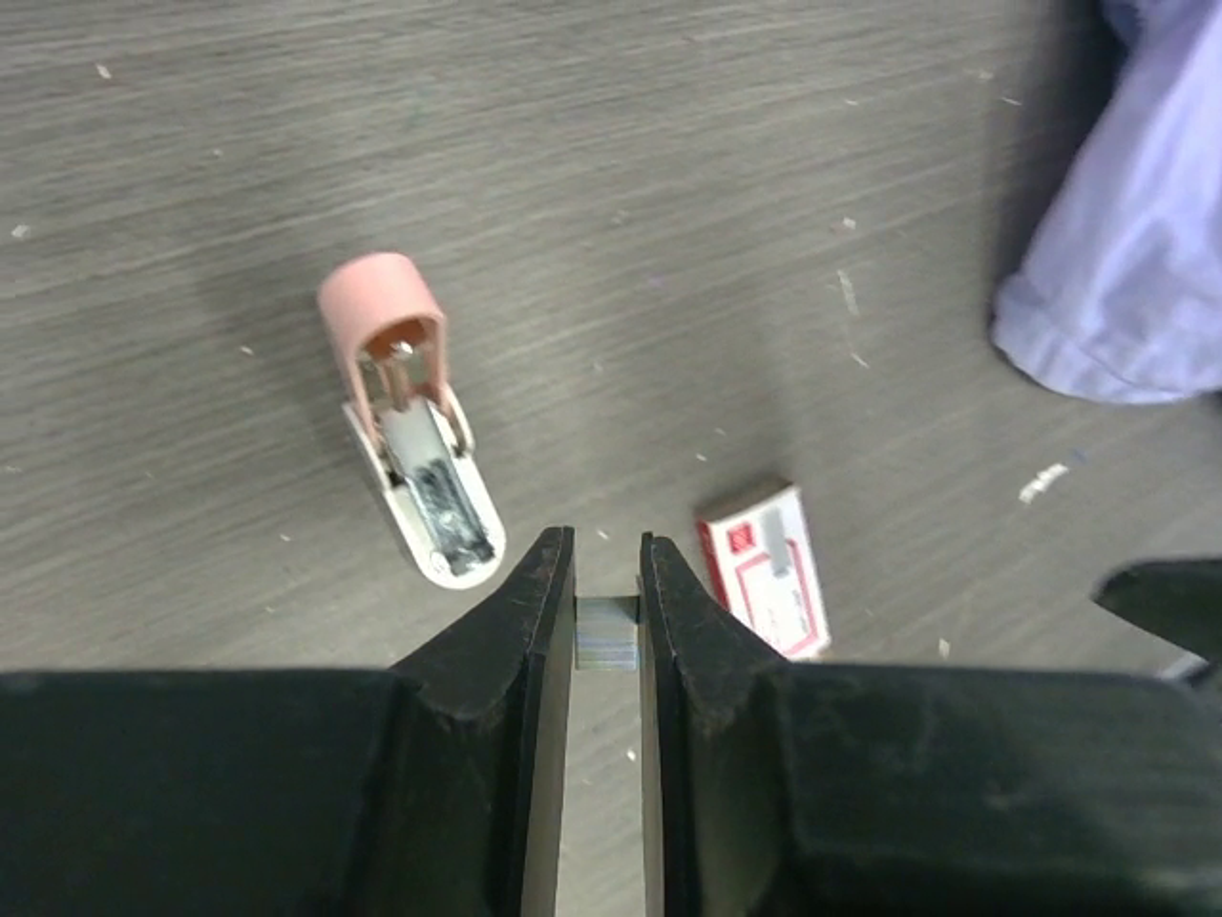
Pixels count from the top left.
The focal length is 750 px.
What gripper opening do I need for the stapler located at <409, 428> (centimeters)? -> 2.9 cm
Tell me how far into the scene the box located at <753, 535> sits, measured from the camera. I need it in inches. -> 10.5 in
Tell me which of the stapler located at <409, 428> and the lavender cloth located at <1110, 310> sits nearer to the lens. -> the stapler
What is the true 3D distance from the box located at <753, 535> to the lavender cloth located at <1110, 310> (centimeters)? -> 17.0 cm
